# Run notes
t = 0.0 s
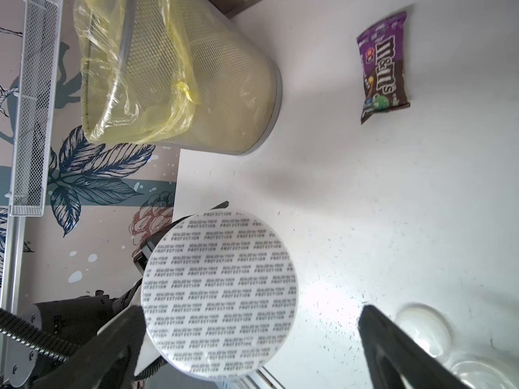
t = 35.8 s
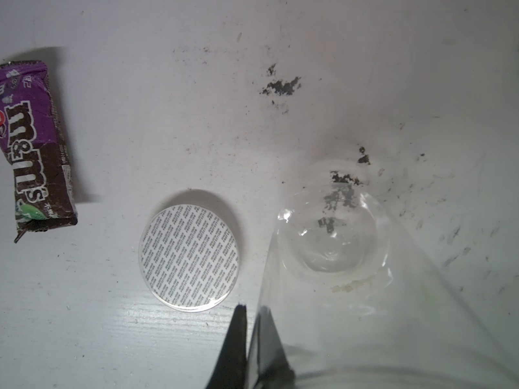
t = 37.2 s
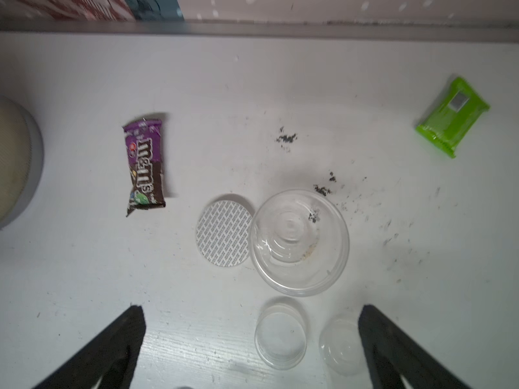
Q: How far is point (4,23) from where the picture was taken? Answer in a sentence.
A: Along the camera's viewing axis, point (4,23) is 0.377 m out.
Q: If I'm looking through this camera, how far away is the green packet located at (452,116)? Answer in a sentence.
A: The z-distance from the camera to the green packet located at (452,116) is 0.278 m.
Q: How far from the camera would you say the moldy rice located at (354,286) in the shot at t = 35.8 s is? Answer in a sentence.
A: Seen from the camera, the moldy rice located at (354,286) in the shot at t = 35.8 s lies at a depth of 0.180 m.
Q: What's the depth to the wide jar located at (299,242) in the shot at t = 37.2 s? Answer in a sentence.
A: The distance between the lens and the wide jar located at (299,242) in the shot at t = 37.2 s is 0.293 m.
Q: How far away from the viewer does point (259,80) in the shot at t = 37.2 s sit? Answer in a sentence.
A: From the lens, point (259,80) in the shot at t = 37.2 s is about 0.316 m away.
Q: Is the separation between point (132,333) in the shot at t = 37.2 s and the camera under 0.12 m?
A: Yes.
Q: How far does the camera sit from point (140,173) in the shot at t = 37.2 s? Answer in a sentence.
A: From where the picture was taken, point (140,173) in the shot at t = 37.2 s is about 0.292 m away.
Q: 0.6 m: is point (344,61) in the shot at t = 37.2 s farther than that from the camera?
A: No.
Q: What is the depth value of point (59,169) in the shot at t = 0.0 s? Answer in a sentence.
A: The range from the camera to point (59,169) in the shot at t = 0.0 s is 0.555 m.
